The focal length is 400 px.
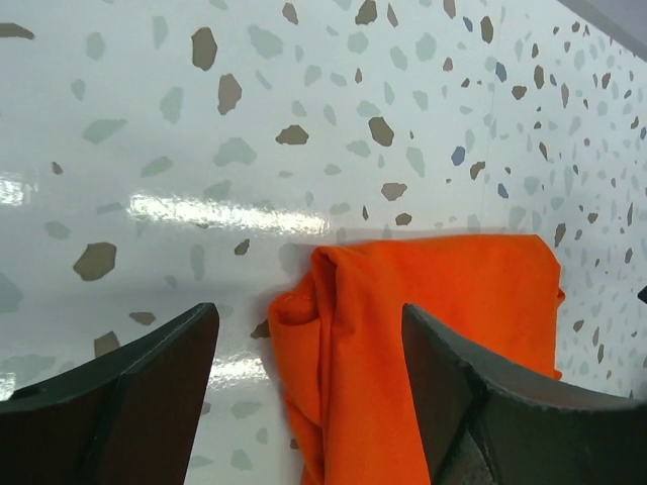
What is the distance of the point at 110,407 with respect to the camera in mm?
74

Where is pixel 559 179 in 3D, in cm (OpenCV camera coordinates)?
(20.6, -6.0, 35.1)

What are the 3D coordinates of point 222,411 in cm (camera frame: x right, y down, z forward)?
(-5.7, 8.8, 20.8)

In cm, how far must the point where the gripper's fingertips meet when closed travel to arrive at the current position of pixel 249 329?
7.6

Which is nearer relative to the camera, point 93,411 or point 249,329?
point 93,411

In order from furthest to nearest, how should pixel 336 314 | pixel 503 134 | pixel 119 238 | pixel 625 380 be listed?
pixel 625 380
pixel 503 134
pixel 336 314
pixel 119 238

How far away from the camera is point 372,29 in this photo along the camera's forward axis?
239mm

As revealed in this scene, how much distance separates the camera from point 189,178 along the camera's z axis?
19.1 cm

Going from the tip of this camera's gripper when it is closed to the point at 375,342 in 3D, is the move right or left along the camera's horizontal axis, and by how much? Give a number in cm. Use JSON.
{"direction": "right", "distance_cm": 3.3}

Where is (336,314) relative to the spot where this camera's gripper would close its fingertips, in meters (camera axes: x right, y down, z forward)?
(0.011, 0.011, 0.057)

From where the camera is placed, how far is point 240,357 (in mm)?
211

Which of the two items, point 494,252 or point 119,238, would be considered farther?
point 494,252

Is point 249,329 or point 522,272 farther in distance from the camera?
point 522,272

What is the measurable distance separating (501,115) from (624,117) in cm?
19.8

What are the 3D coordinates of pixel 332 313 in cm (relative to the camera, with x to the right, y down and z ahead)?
(0.1, 3.6, 20.7)

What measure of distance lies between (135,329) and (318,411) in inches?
4.01

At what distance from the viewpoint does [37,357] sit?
16.5 cm

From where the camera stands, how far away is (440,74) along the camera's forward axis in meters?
0.270

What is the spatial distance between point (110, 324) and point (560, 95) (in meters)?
0.384

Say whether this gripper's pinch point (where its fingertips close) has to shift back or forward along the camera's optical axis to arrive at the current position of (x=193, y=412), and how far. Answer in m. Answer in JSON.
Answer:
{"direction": "back", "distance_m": 0.028}

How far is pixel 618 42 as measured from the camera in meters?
0.388

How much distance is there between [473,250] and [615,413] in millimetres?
232

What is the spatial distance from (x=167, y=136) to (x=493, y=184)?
23.8 centimetres

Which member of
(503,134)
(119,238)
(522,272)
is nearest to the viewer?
(119,238)

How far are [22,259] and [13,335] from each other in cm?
3.2

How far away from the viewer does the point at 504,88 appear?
0.305 meters

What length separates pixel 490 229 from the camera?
308 millimetres
